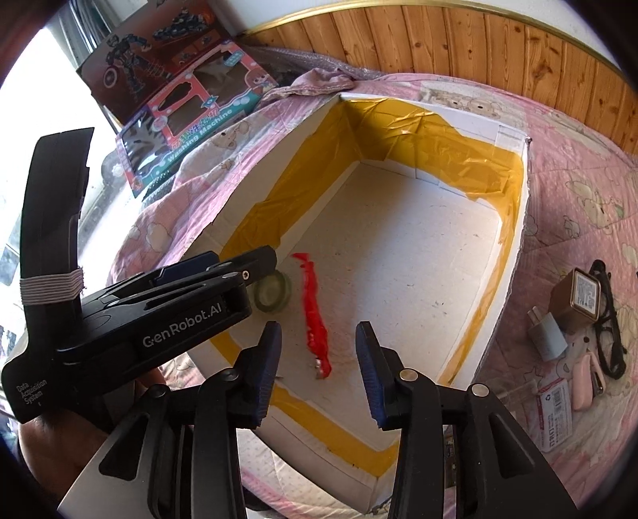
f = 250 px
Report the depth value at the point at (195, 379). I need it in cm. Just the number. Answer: 26.2
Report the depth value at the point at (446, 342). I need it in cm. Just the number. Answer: 20.3
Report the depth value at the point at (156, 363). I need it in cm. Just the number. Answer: 6.9
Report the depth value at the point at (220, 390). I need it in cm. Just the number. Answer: 6.9
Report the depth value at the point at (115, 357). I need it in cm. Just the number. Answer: 5.7
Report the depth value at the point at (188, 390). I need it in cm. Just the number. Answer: 7.2
